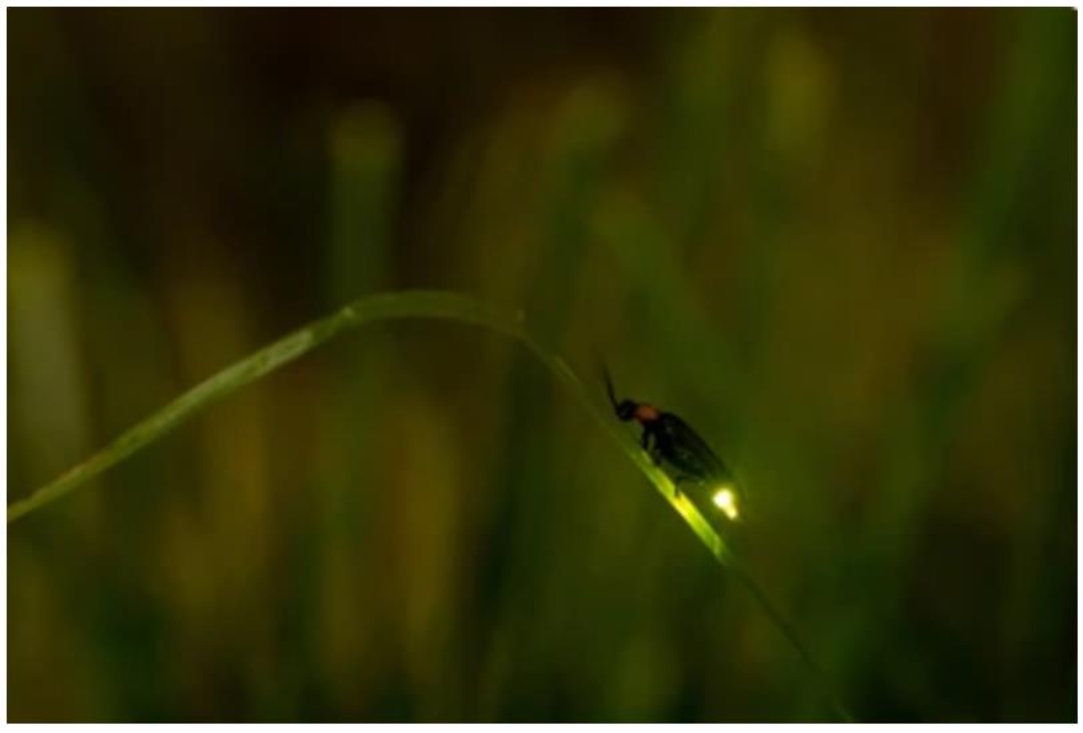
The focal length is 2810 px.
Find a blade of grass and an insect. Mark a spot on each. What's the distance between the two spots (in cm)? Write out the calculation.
Blade of grass: pixel (402, 311), depth ≈ 15.3 cm
Insect: pixel (679, 450), depth ≈ 16.8 cm
Offset in the image plane ≈ 1.8 cm
Depth offset = 16.8 - 15.3 = 1.5 cm
Distance = √(offset in the image plane² + depth offset²) = √(1.8² + 1.5²) = 2.3 cm
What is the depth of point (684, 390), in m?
0.183
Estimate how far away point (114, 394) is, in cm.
20.2
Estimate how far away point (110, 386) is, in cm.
20.2
